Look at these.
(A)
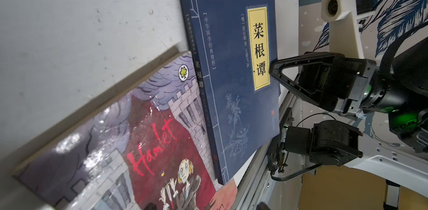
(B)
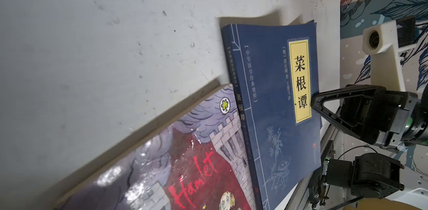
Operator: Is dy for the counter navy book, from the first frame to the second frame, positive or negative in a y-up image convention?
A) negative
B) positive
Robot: A)
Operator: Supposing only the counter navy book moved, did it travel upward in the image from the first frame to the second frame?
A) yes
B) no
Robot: B)
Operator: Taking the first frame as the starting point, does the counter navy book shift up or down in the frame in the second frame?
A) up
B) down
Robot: B)
